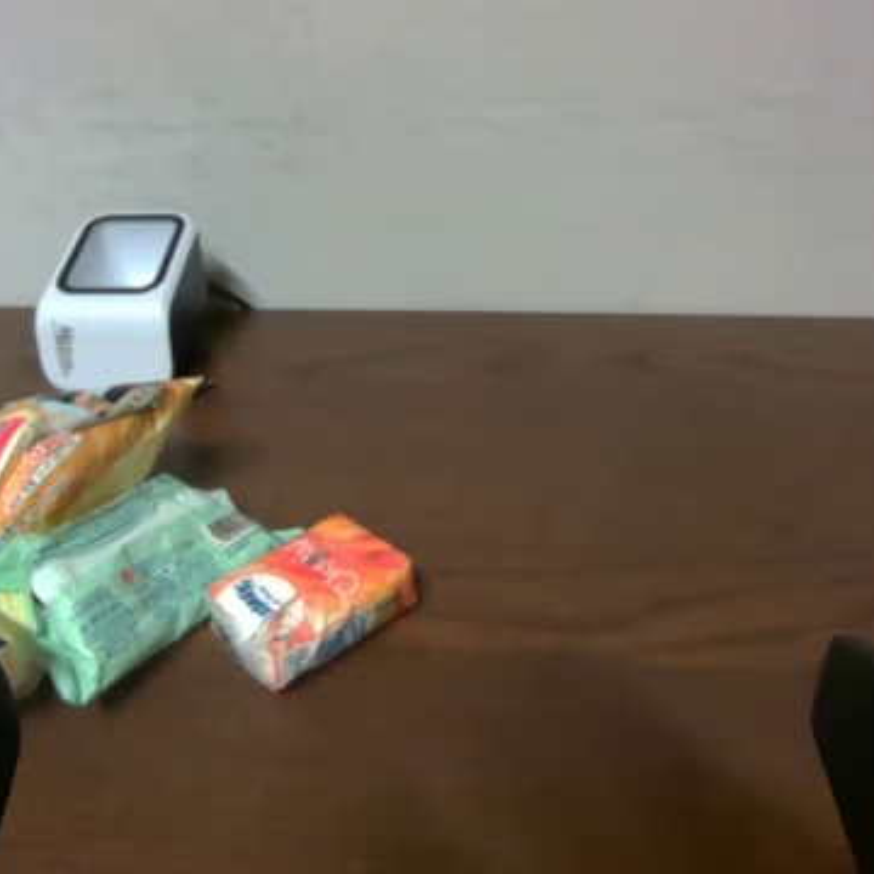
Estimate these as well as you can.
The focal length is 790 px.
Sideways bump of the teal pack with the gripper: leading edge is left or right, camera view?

Left.

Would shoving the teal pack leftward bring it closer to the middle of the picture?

No.

